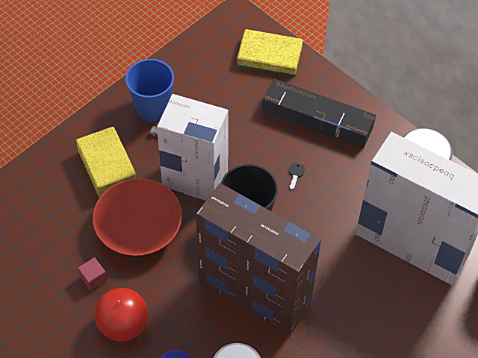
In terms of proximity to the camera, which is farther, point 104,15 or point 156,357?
point 104,15

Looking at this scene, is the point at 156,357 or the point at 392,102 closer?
the point at 156,357

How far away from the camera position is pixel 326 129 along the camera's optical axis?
1693mm

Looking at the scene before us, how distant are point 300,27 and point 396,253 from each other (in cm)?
118.6

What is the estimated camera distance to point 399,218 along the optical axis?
1.51m

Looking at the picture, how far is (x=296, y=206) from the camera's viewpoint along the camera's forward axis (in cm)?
163.6

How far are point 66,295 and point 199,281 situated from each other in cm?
19.5

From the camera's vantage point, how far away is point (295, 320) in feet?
4.91

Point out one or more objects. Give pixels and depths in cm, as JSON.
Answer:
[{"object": "cup", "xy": [150, 83], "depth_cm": 172.0}, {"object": "box", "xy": [256, 258], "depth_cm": 139.1}]

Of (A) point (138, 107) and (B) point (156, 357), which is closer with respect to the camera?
(B) point (156, 357)

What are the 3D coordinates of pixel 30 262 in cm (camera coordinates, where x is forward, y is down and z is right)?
(157.9, 12.4, -31.1)

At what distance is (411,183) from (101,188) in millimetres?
481

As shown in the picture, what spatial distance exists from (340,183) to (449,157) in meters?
0.17

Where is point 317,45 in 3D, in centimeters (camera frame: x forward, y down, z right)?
(263.3, -33.4, 19.5)

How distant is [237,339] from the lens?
1517mm

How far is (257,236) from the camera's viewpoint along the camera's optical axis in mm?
1376

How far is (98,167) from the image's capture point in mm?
1625

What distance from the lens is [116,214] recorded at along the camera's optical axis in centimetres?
161.7
